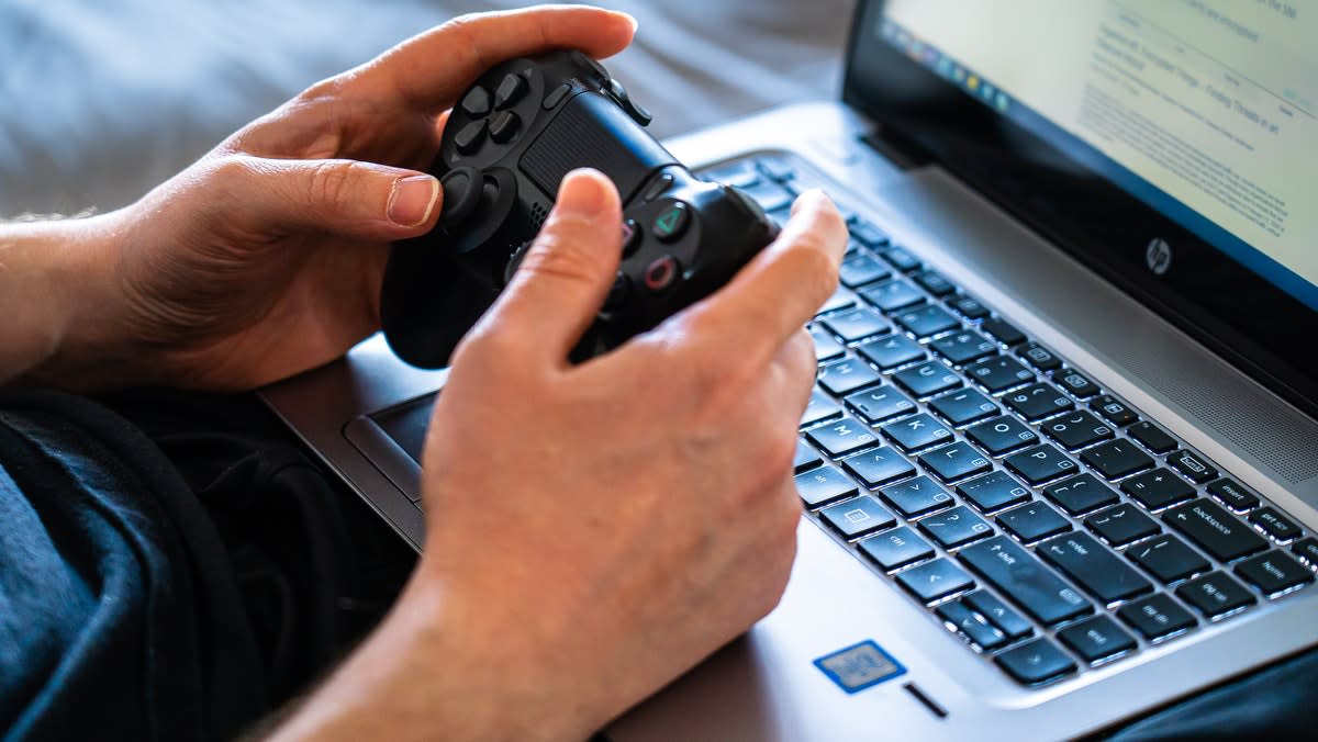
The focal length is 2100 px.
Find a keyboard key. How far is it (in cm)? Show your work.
Location: (1024, 580)
Edge pixels: (970, 544), (1082, 615)
Size in the image = sqrt((1082 - 970)^2 + (615 - 544)^2) = 133 px
True size: about 4.6 cm
Depth = focal length * true size / size in the image = 2100 * 4.6 / 133 = 72.6 cm
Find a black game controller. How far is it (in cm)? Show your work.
Location: (522, 194)
Edge pixels: (395, 245), (747, 198)
Size in the image = sqrt((747 - 395)^2 + (245 - 198)^2) = 355 px
True size: about 12.7 cm
Depth = focal length * true size / size in the image = 2100 * 12.7 / 355 = 75.1 cm
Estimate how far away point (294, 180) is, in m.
0.768
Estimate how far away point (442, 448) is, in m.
0.661
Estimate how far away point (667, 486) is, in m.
0.654
